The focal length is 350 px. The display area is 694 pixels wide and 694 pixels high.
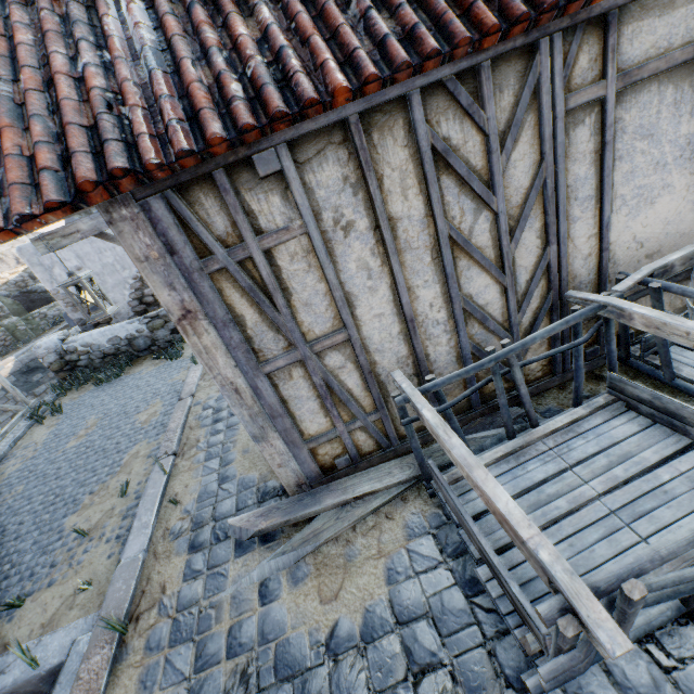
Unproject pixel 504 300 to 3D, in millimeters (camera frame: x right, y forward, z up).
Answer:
(1356, 2982, 396)

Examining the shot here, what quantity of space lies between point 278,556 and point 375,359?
188cm

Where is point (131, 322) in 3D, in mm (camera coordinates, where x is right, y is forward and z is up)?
(-5185, 8359, 588)

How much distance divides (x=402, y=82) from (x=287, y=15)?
839 mm

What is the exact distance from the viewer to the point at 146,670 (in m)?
2.61

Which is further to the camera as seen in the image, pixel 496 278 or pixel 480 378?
pixel 480 378

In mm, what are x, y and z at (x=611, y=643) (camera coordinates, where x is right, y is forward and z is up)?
(881, 1158, -990)

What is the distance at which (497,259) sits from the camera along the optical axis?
279 centimetres

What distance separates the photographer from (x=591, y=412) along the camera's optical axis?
9.80 feet

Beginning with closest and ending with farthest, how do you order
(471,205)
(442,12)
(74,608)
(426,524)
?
1. (442,12)
2. (471,205)
3. (426,524)
4. (74,608)

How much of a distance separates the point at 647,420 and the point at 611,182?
74.8 inches

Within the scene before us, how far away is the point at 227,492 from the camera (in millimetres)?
3852

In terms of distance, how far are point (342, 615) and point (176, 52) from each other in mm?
3843

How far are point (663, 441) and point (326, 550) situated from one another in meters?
2.74

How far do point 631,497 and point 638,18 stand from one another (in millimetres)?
3162

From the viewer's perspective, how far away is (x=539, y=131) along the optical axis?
2430 mm

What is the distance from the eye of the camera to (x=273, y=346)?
2.70 meters

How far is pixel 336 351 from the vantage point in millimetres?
2840

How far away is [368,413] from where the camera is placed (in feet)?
10.5

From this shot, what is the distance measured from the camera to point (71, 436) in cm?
636

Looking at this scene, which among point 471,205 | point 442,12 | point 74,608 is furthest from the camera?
point 74,608

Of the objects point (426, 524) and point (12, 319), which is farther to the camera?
point (12, 319)

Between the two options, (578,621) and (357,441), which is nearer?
(578,621)
